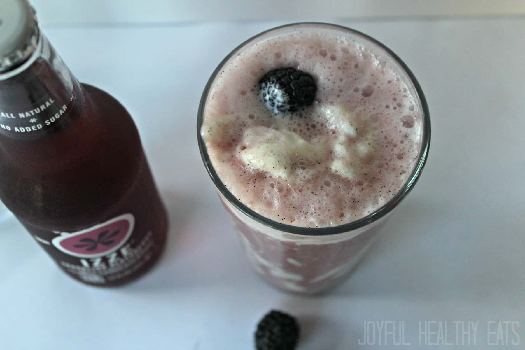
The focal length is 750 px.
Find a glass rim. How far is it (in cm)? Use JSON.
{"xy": [330, 228], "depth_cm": 26.4}
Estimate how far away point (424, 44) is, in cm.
41.5
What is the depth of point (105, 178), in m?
0.29
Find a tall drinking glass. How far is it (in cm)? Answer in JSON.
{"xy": [312, 245], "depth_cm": 28.7}
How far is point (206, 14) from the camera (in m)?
0.42
